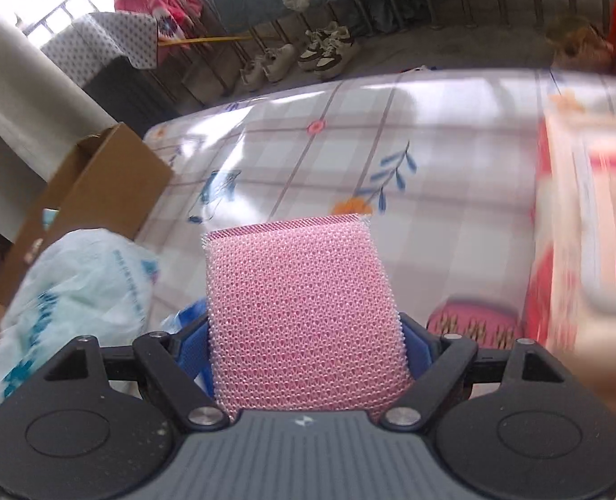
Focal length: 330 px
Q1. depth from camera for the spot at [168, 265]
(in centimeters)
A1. Close to 33.8 centimetres.

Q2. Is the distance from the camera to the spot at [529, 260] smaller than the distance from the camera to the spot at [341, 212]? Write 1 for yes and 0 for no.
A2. 1

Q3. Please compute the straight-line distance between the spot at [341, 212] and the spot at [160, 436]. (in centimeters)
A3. Best guess: 23.3 centimetres.

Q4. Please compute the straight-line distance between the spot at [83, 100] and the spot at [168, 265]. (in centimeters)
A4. I get 84.6 centimetres.

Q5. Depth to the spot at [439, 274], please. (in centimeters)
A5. Maybe 20.5 centimetres.

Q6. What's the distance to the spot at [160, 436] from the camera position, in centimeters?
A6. Close to 5.0 centimetres.

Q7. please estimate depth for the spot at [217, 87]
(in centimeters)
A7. Maybe 155.7 centimetres.

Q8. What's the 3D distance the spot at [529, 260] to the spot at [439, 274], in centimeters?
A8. I get 6.1 centimetres.

